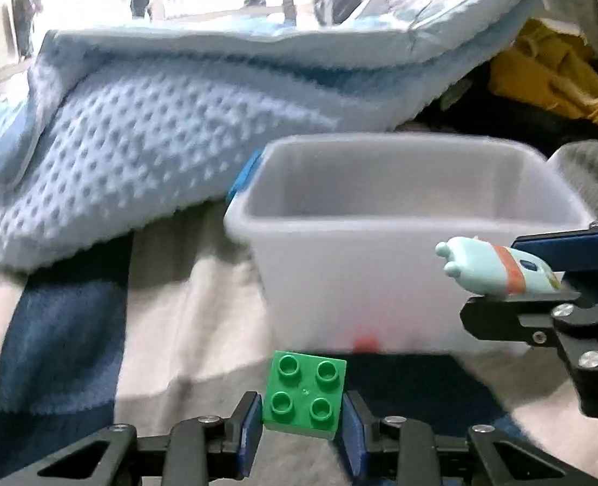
**Find a translucent grey container. Give the pixel, then the depth in mm.**
(409, 229), 250 mm

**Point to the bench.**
I can't spot any bench.

**Which is nearer to the camera, would you say: the bumpy light blue blanket seen at (126, 141) or the spot at pixel (535, 432)? Tell me briefly.**
Looks like the spot at pixel (535, 432).

**Tell me how far into the scene the green building brick sits, measured from the camera. (in mm) No need to be exact. Tell me briefly.**
Around 147 mm.

**How long would a straight line from the checked bedspread seen at (46, 336) to the spot at pixel (516, 258) be in mm? No need to be exact. Tell me briefly.**
Straight line: 376 mm.

**Distance from camera to the spot at pixel (145, 172): does it exceed 630 mm? Write 1 for yes and 0 for no.**
0

